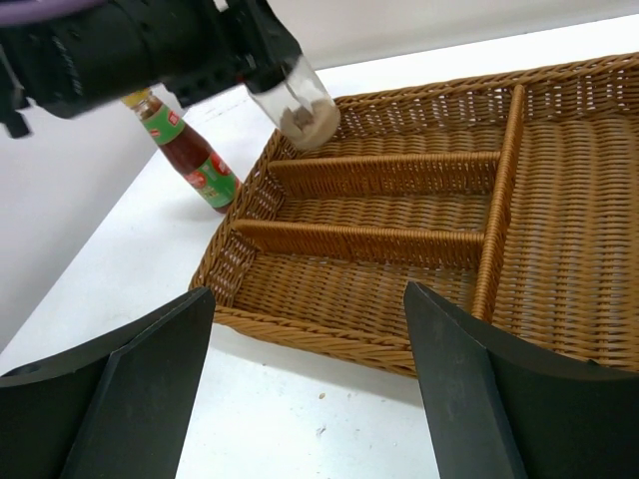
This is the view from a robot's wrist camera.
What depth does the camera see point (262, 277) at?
~42.3 cm.
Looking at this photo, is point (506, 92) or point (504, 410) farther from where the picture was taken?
Point (506, 92).
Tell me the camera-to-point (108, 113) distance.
~73.6 cm.
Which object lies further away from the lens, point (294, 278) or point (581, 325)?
Point (294, 278).
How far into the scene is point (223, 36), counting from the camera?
~27.0 cm.
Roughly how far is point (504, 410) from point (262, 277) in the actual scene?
~36.7 cm.
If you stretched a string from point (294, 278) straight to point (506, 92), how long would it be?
~27.6 cm.
